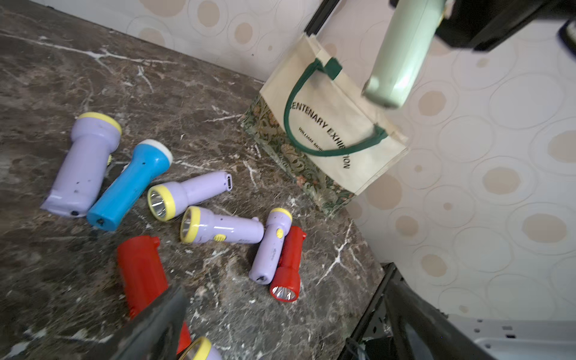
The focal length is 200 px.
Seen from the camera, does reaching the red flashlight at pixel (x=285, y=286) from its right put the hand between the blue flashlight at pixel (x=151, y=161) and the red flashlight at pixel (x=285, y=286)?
no
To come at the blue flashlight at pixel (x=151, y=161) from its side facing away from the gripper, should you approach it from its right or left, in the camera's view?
left
